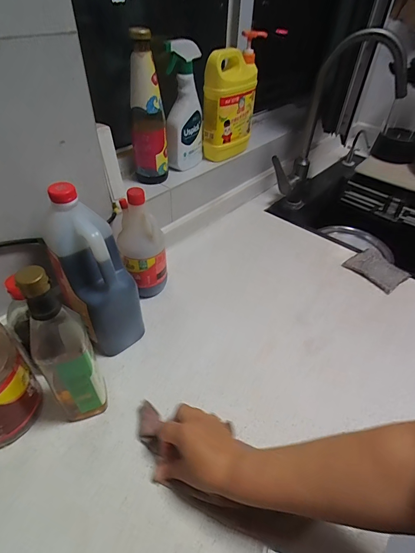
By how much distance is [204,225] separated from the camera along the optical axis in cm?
86.5

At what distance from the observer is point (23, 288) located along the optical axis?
0.321 metres

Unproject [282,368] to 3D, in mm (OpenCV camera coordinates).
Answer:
(135, 164, 579)

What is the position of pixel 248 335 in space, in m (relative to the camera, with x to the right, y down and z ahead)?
(0.079, 0.115, 0.631)

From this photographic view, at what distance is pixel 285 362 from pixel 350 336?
0.158 m

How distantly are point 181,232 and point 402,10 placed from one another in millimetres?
612

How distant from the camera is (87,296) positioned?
19.25 inches

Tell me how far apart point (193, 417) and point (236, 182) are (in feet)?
2.279

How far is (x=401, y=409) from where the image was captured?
0.517 metres

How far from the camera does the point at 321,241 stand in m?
0.860

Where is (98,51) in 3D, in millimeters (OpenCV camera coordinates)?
(-212, -439, 633)

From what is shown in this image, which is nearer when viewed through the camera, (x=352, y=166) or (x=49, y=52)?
(x=49, y=52)

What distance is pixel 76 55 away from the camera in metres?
0.443

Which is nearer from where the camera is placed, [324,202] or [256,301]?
[256,301]

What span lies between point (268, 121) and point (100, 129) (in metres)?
0.696

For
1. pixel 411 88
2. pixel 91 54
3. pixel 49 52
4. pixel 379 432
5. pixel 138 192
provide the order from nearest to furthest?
pixel 379 432 < pixel 49 52 < pixel 138 192 < pixel 91 54 < pixel 411 88

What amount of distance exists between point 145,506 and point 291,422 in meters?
0.235

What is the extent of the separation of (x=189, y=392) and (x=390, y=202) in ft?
3.202

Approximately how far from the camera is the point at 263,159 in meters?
0.964

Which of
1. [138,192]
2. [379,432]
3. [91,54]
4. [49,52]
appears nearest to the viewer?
[379,432]

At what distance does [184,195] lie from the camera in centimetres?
81.3

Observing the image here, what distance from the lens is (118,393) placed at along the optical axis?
1.687 feet

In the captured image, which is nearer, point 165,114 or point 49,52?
point 49,52
